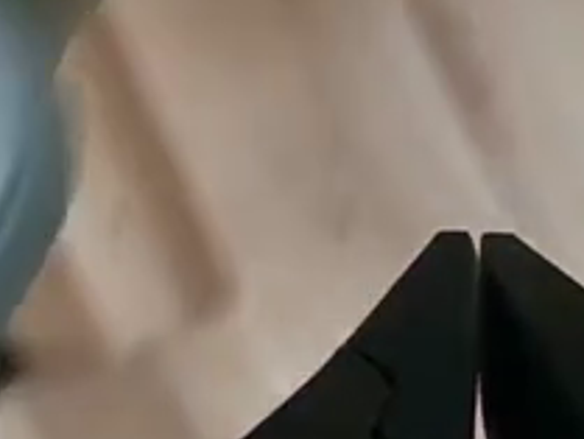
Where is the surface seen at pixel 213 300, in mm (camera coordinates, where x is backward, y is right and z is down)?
(-305, -24, 26)

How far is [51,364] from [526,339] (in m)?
0.252

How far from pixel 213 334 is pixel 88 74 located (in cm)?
9.4

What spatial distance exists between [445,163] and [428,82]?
0.028m

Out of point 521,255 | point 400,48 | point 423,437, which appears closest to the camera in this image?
point 423,437

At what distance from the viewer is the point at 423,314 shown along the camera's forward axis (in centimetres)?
8.0

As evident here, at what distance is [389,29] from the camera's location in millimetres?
297

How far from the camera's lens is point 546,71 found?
297 millimetres

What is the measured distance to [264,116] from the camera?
300mm

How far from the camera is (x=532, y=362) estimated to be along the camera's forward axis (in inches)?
3.01

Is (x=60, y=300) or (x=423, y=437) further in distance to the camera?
(x=60, y=300)

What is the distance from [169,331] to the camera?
1.006 feet

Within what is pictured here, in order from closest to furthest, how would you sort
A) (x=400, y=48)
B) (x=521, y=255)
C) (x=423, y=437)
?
(x=423, y=437) → (x=521, y=255) → (x=400, y=48)

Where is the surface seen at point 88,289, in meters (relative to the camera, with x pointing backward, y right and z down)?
(-0.306, -0.064, 0.022)

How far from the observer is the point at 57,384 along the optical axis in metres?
0.309

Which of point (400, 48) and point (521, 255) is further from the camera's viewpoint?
point (400, 48)

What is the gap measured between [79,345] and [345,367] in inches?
9.79

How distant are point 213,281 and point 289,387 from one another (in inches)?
1.69

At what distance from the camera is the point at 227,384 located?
0.307 m

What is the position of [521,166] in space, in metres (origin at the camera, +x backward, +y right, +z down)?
(-0.300, 0.078, -0.018)

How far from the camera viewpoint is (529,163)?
300mm

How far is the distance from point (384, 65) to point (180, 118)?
0.069 meters

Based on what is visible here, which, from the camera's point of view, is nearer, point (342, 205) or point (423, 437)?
point (423, 437)
